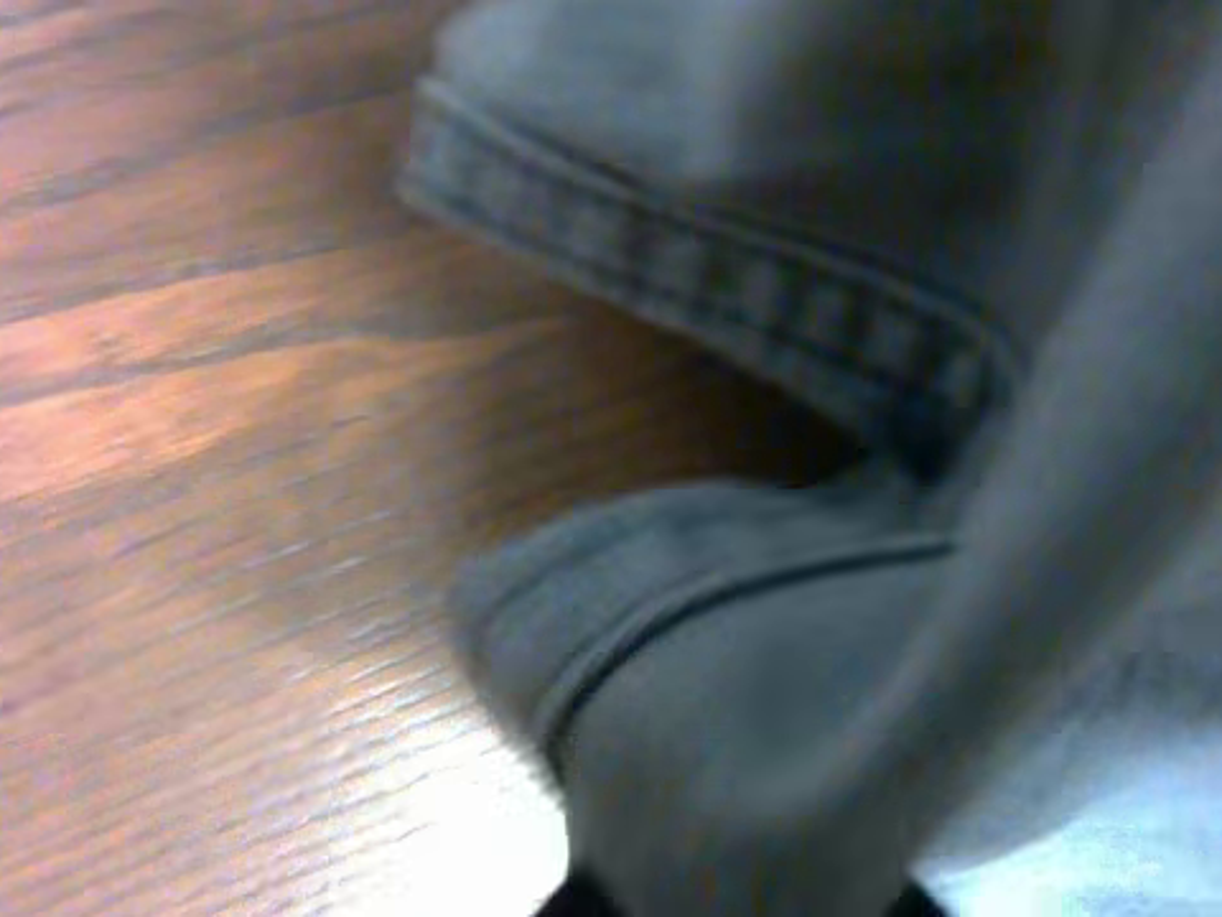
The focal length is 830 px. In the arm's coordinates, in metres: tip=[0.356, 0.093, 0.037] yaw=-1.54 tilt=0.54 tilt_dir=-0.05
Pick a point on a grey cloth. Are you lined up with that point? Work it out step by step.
Grey cloth: pixel (1144, 383)
Going straight down, the gripper lands at: (713, 687)
Offset right in the picture ≈ 0.078 m
Offset up in the picture ≈ 0.055 m
Picture right, in the arm's axes = (cos(yaw), sin(yaw)) = (cos(-1.54), sin(-1.54)) = (0.031, -1.000)
Picture up, in the arm's axes = (-sin(yaw), cos(yaw)) = (1.000, 0.031)
Move = offset right × picture right + offset up × picture up = 0.078 × (0.031, -1.000) + 0.055 × (1.000, 0.031) = (0.057, -0.076) m
New position = tip + move = (0.356, 0.093) + (0.057, -0.076) = (0.413, 0.017) m
Length of the move = √(0.057² + (-0.076)²) = 0.095 m
Lined up (within 0.02 m)? 0.095 ≥ 0.02, so no
